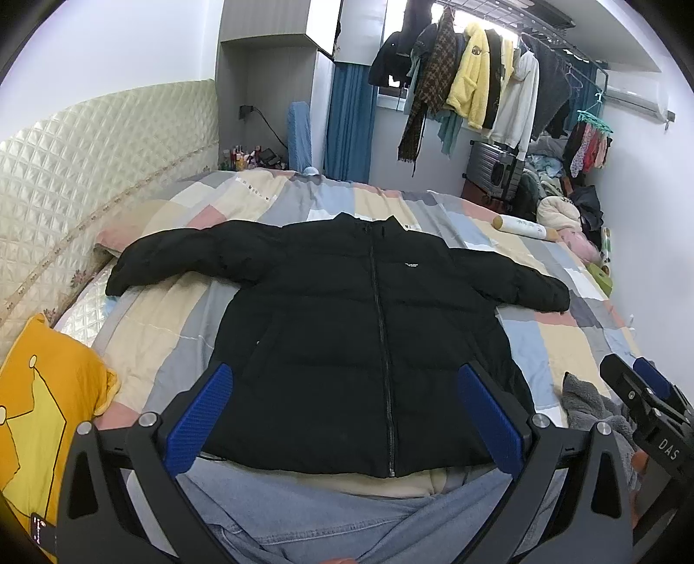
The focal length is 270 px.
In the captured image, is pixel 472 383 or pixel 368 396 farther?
pixel 368 396

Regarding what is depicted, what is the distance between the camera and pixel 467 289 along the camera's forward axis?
58.3 cm

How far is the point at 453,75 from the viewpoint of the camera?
102.3cm

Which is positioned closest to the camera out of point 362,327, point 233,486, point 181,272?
point 233,486

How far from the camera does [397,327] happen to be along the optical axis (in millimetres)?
471

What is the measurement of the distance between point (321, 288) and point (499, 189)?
6.434 ft

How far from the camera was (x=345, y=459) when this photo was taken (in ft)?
0.909

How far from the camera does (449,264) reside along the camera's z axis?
64.2 cm

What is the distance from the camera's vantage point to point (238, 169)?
4.208 ft

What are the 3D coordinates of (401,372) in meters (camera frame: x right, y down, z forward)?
(0.089, 0.134, 0.390)

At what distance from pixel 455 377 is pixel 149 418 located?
0.426 meters

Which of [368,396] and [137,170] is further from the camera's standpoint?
[137,170]

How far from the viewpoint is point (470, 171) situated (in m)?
2.136

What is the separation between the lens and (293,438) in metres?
0.294

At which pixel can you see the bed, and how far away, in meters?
[152, 339], 0.411 meters

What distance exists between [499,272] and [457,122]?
153.9cm

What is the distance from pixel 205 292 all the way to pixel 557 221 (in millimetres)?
2214

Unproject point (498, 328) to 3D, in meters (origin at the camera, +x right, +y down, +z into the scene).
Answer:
(0.336, 0.093, 0.505)
